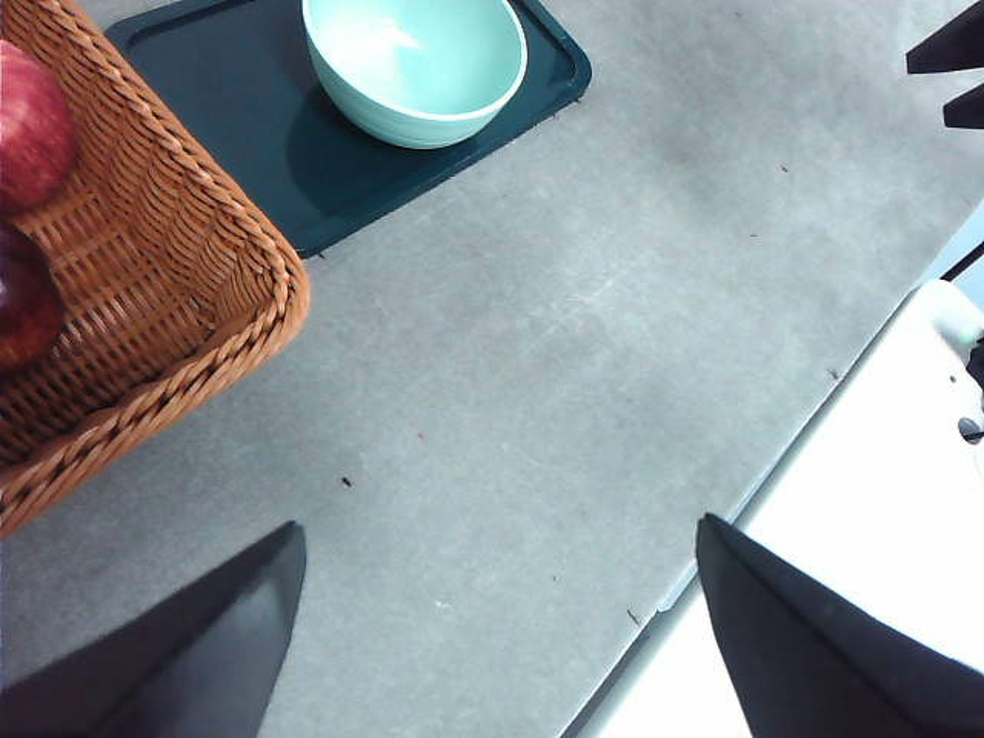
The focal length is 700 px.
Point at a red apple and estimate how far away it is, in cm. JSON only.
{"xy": [36, 119], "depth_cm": 27.6}
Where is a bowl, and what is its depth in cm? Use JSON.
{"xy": [418, 73], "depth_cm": 43.4}
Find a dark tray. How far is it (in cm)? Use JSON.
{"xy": [226, 62], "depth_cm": 39.0}
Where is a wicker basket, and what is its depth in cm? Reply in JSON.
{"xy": [182, 288], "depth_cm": 33.1}
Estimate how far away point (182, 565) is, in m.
0.299
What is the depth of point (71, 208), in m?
0.327
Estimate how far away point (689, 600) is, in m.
0.366
